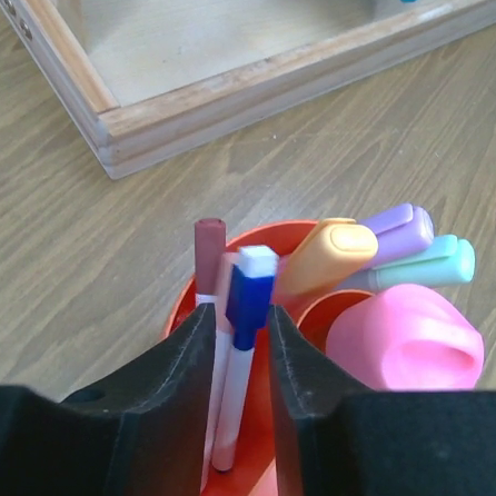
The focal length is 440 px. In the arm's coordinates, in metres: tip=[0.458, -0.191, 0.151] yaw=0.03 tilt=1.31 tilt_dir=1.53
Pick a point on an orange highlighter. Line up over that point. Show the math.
Orange highlighter: pixel (329, 255)
Where the gripper would land: (231, 327)
Error right in the picture ≈ 0.029 m
Error up in the picture ≈ 0.019 m
Picture right, in the arm's axes = (cos(yaw), sin(yaw)) = (cos(0.03), sin(0.03)) = (1.000, 0.030)
Picture up, in the arm's axes = (-sin(yaw), cos(yaw)) = (-0.030, 1.000)
Move = error right × picture right + error up × picture up = 0.029 × (1.000, 0.030) + 0.019 × (-0.030, 1.000) = (0.028, 0.020) m
New position = tip + move = (0.458, -0.191) + (0.028, 0.020) = (0.486, -0.171) m
Length of the move = √(0.028² + 0.020²) = 0.034 m
Already lined up (within 0.02 m)? 0.034 ≥ 0.02, so no
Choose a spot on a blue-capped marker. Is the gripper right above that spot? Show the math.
Blue-capped marker: pixel (248, 295)
Where the gripper would land: (231, 327)
Error right in the picture ≈ 0.004 m
Error up in the picture ≈ 0.009 m
Picture right, in the arm's axes = (cos(yaw), sin(yaw)) = (cos(0.03), sin(0.03)) = (1.000, 0.030)
Picture up, in the arm's axes = (-sin(yaw), cos(yaw)) = (-0.030, 1.000)
Move = error right × picture right + error up × picture up = 0.004 × (1.000, 0.030) + 0.009 × (-0.030, 1.000) = (0.004, 0.009) m
New position = tip + move = (0.458, -0.191) + (0.004, 0.009) = (0.462, -0.182) m
Length of the move = √(0.004² + 0.009²) = 0.010 m
Lined up (within 0.02 m)? 0.010 < 0.02, so yes
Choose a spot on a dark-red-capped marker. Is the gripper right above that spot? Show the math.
Dark-red-capped marker: pixel (209, 238)
Where the gripper would land: (231, 327)
Error right in the picture ≈ -0.010 m
Error up in the picture ≈ 0.033 m
Picture right, in the arm's axes = (cos(yaw), sin(yaw)) = (cos(0.03), sin(0.03)) = (1.000, 0.030)
Picture up, in the arm's axes = (-sin(yaw), cos(yaw)) = (-0.030, 1.000)
Move = error right × picture right + error up × picture up = -0.010 × (1.000, 0.030) + 0.033 × (-0.030, 1.000) = (-0.011, 0.033) m
New position = tip + move = (0.458, -0.191) + (-0.011, 0.033) = (0.447, -0.158) m
Length of the move = √((-0.011)² + 0.033²) = 0.035 m
Lined up (within 0.02 m)? 0.035 ≥ 0.02, so no
